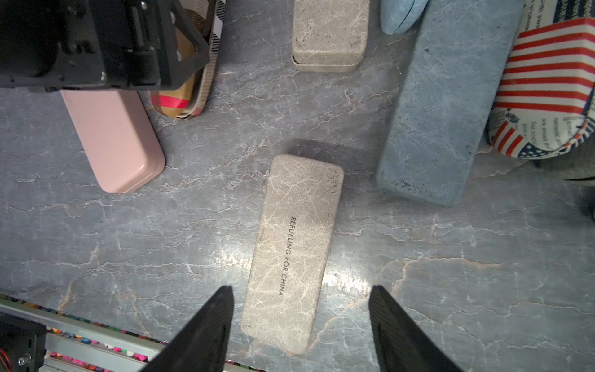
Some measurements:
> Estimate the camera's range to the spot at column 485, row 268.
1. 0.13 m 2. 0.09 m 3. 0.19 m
3
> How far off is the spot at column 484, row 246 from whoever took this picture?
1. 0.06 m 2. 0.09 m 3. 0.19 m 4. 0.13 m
3
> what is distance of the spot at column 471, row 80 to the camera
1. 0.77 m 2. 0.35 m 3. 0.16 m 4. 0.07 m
3
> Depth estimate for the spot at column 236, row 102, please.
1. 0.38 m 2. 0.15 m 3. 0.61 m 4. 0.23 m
4
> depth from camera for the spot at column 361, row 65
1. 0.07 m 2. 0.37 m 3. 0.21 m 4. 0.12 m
3
